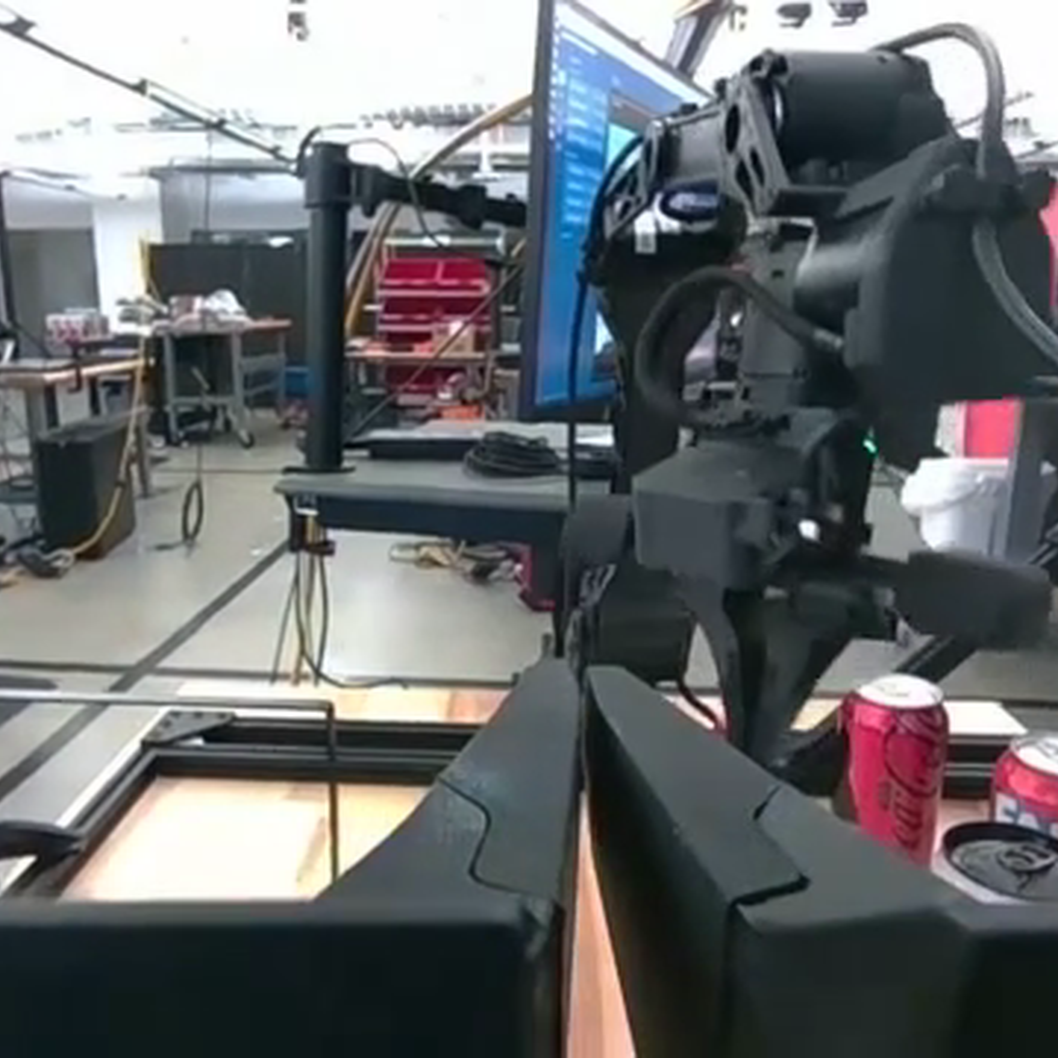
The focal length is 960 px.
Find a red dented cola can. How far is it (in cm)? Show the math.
Pixel: (891, 718)
Edges: (847, 769), (941, 769)
Span in pixels = 941 - 847 = 94 px
Real span ≈ 5.5 cm
Distance from the camera = focal length × real span / span in pixels = 960 × 5.5 / 94 = 56.2 cm
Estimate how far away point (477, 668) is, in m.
3.09
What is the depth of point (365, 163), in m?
1.15
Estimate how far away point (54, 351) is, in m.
4.87
